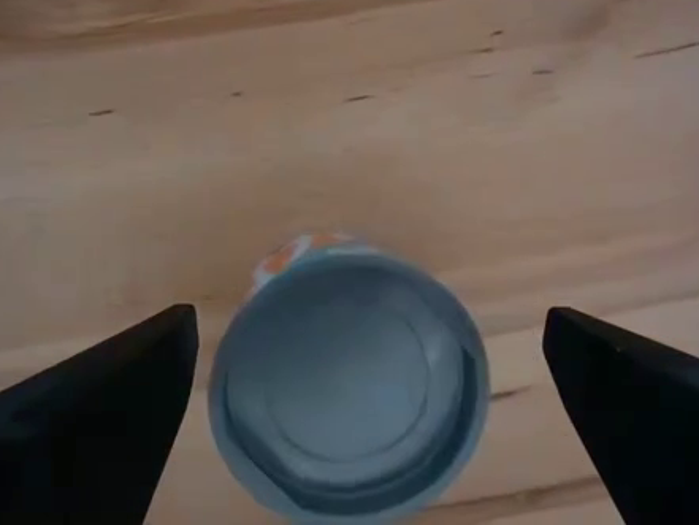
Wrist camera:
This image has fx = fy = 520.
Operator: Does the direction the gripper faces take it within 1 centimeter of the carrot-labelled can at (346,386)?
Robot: No.
